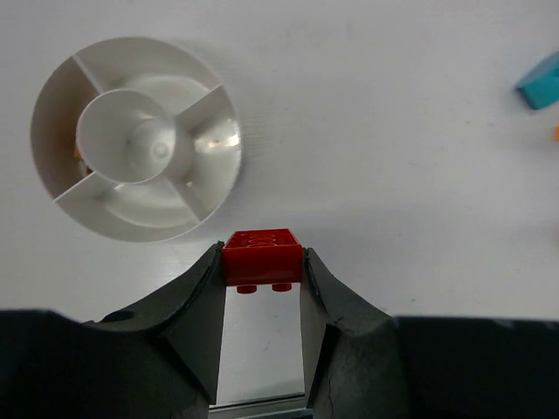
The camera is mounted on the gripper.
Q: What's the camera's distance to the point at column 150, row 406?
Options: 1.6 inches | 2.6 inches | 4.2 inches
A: 2.6 inches
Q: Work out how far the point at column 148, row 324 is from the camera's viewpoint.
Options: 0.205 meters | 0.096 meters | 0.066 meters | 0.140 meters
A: 0.066 meters
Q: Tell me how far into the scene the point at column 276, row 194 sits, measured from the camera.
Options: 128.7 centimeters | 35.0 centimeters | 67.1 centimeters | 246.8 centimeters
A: 35.0 centimeters
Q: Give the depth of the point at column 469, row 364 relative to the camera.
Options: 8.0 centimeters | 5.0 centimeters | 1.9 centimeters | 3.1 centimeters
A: 3.1 centimeters
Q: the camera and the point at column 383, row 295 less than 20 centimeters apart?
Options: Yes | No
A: No
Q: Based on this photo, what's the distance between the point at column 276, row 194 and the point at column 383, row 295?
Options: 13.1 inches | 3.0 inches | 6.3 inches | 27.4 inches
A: 6.3 inches
